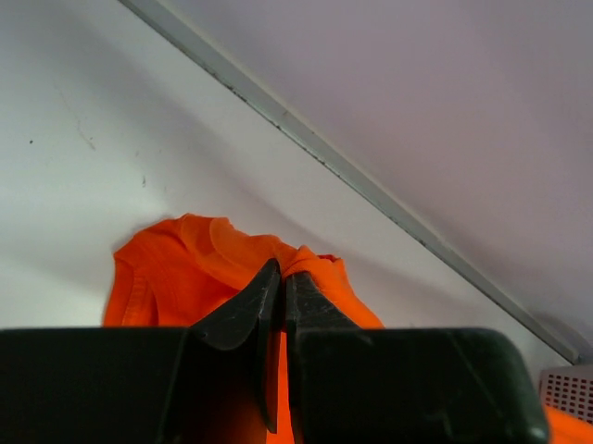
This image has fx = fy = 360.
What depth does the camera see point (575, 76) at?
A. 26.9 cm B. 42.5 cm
A.
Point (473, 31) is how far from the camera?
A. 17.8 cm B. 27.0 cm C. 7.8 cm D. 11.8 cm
B.
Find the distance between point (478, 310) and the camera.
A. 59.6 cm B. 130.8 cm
A.
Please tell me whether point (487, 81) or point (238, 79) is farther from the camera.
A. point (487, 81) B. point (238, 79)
B.
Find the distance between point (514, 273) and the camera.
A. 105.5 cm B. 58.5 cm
B.
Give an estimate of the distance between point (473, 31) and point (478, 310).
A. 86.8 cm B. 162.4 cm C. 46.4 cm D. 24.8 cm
C.
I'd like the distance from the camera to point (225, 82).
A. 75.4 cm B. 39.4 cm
B.
